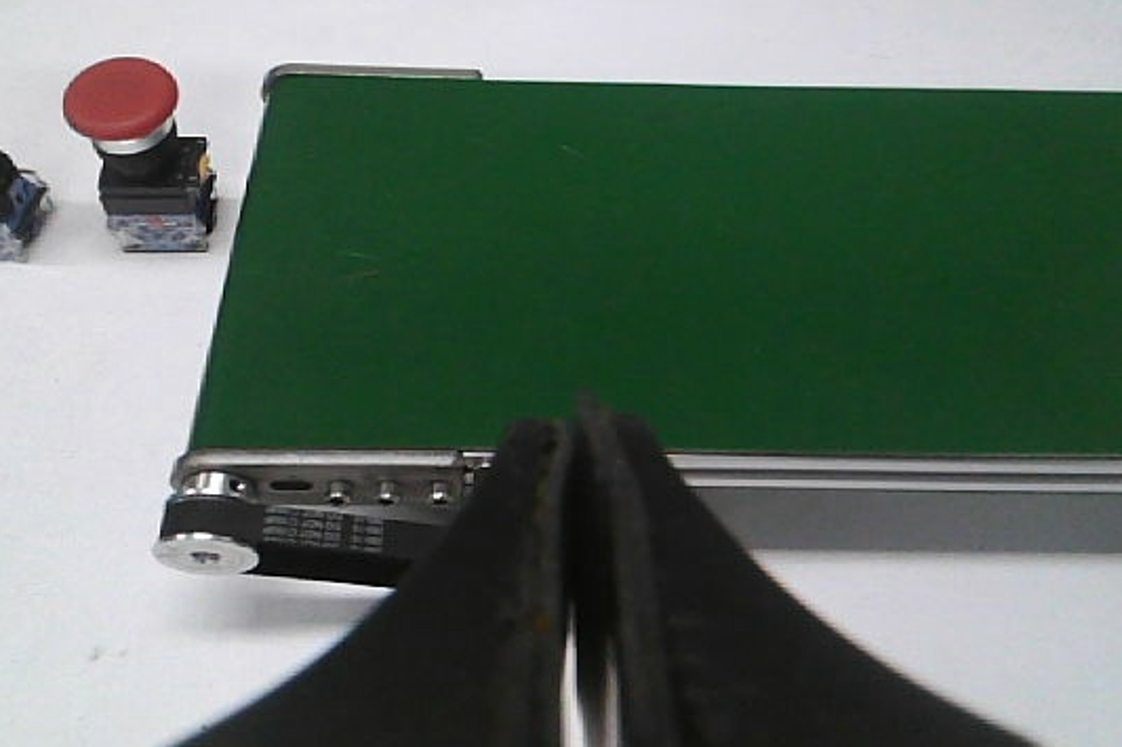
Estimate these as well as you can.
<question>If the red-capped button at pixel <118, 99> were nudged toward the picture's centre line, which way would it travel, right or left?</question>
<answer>right</answer>
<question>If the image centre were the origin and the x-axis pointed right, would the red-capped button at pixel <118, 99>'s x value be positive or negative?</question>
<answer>negative</answer>
